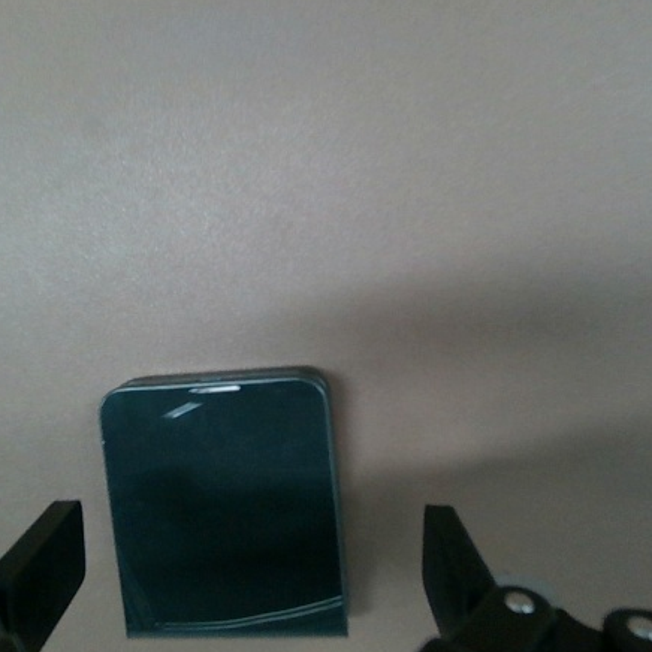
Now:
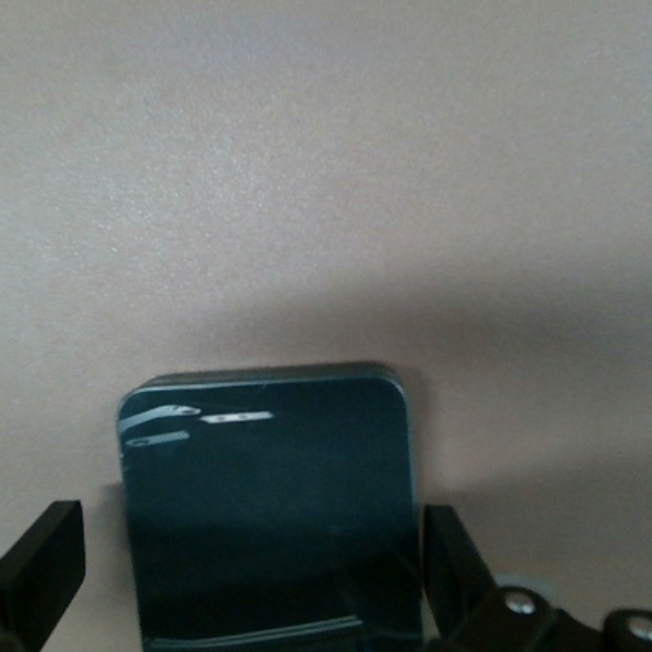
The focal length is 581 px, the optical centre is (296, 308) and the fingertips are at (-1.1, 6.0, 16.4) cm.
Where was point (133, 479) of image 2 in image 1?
[113, 463]
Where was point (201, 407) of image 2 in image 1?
[166, 404]
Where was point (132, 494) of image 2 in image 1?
[112, 475]
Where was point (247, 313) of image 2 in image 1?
[207, 326]
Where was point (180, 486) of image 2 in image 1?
[151, 469]
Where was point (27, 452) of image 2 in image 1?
[28, 441]
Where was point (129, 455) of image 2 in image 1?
[109, 442]
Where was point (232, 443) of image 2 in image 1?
[192, 434]
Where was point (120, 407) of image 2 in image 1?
[102, 404]
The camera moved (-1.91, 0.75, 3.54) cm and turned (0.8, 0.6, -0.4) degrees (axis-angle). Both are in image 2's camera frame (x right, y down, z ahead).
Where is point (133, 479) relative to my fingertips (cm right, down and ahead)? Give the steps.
In image 1: (113, 463)
Lens distortion: small
Corrected for the turn = (113, 463) rotated by (-0.8, -0.6, 0.4) degrees = (104, 471)
Shift in x = 104 - 133 = -29 px
Pixels from centre = 104 - 296 = -192 px
Depth = (focal length × move right - pixels from centre × move ahead) / shift = (581 × (-1.91) - (-192) × 3.54) / (-29) = (-1109.71 - (-679.68)) / (-29) = -430.03 / (-29) = 14.8 cm
Right of the camera = (x - centre x) × depth / focal length = (133 - 296) × 14.8 / 581 = -4.2 cm
Down from the camera = (y - centre y) × depth / focal length = (479 - 308) × 14.8 / 581 = 4.4 cm
Offset = (right, down, depth) - fingertips = (-4.2, 4.4, 14.8) - (-1.1, 6.0, 16.4) = (-3.1, -1.6, -1.6) cm
Between the fingers? no
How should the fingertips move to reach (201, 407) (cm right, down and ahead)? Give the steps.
In image 1: (166, 404)
Lens distortion: small
Corrected for the turn = (166, 404) rotated by (-0.8, -0.6, 0.4) degrees = (159, 412)
Shift in x = 159 - 201 = -42 px
Pixels from centre = 159 - 296 = -137 px
Depth = (focal length × move right - pixels from centre × move ahead) / shift = (581 × (-1.91) - (-137) × 3.54) / (-42) = (-1109.71 - (-484.98)) / (-42) = -624.73 / (-42) = 14.9 cm
Right of the camera = (x - centre x) × depth / focal length = (201 - 296) × 14.9 / 581 = -2.4 cm
Down from the camera = (y - centre y) × depth / focal length = (407 - 308) × 14.9 / 581 = 2.5 cm
Offset = (right, down, depth) - fingertips = (-2.4, 2.5, 14.9) - (-1.1, 6.0, 16.4) = (-1.3, -3.5, -1.5) cm
Between the fingers? no
